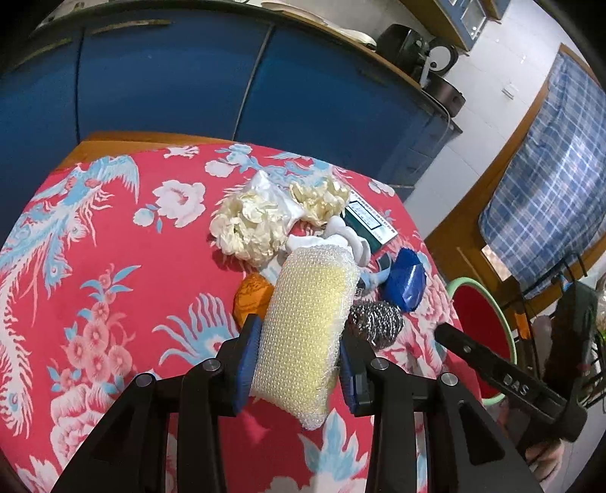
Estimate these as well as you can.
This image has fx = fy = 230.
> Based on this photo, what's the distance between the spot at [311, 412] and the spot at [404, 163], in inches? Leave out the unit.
48.4
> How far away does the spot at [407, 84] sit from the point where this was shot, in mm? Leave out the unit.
581
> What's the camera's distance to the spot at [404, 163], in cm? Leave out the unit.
103.7
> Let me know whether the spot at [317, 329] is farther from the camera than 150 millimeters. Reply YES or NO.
NO
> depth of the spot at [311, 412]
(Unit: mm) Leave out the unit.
82
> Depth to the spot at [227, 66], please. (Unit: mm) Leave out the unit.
344
